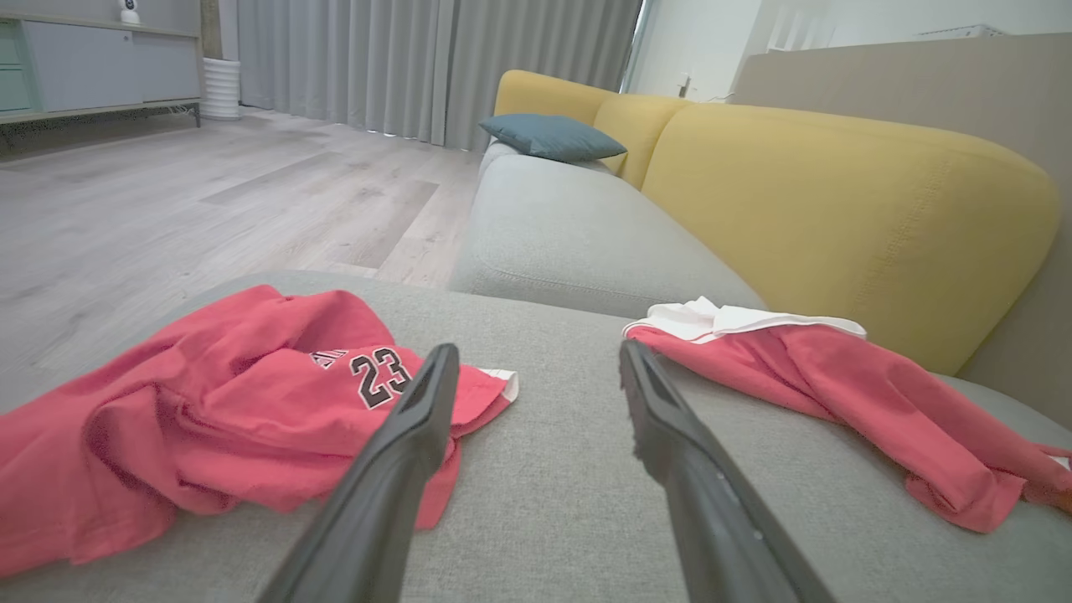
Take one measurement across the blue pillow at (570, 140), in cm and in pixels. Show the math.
Real size: about 64.8 cm
Opposite edges: (480, 122), (626, 151)
Size in pixels = sqrt((626 - 480)^2 + (151 - 122)^2) = 149 px
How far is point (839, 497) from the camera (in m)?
0.276
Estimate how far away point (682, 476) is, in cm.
7.0
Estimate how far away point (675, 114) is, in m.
1.490
